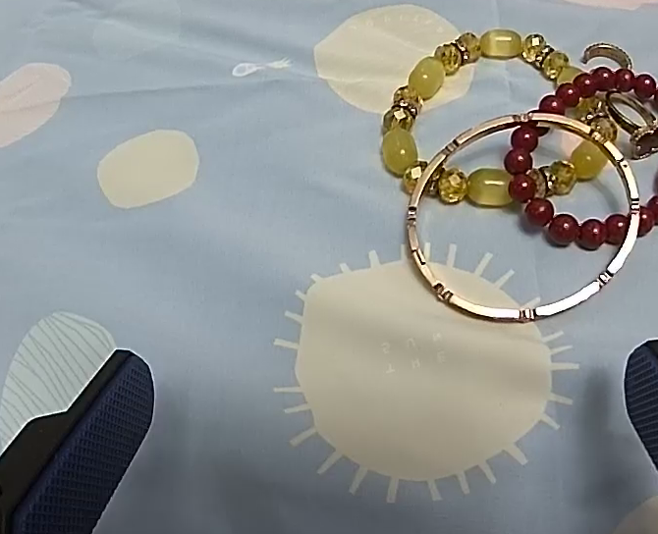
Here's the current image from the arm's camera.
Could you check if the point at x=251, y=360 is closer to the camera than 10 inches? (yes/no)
yes

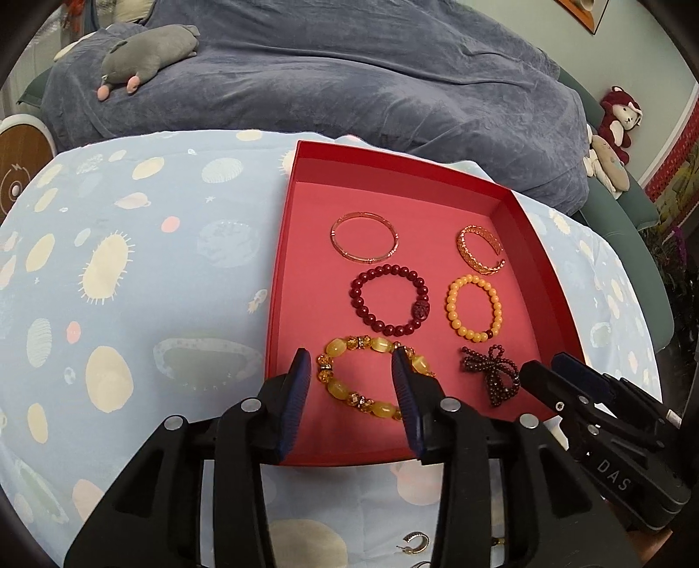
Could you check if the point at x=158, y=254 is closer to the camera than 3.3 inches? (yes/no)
no

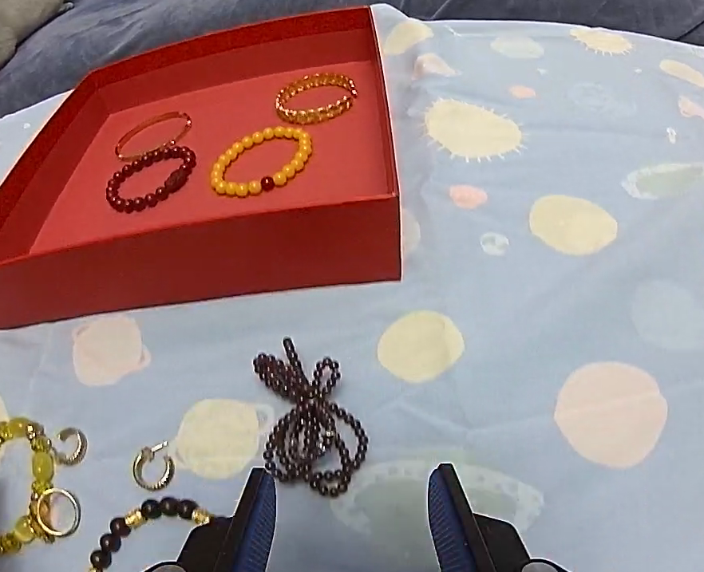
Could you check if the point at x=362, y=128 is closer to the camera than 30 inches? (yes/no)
yes

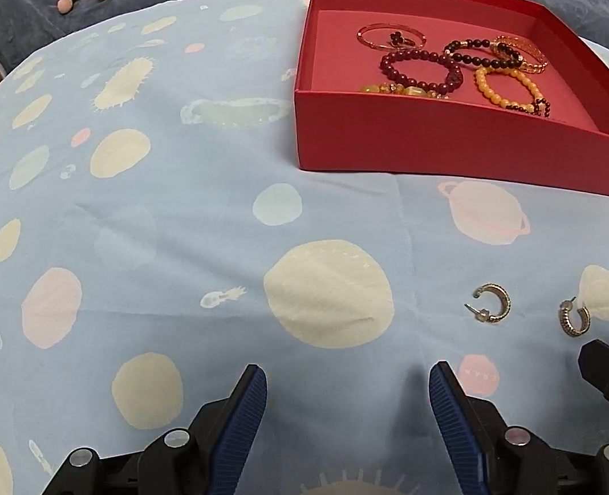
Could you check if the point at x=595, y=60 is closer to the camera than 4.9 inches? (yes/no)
no

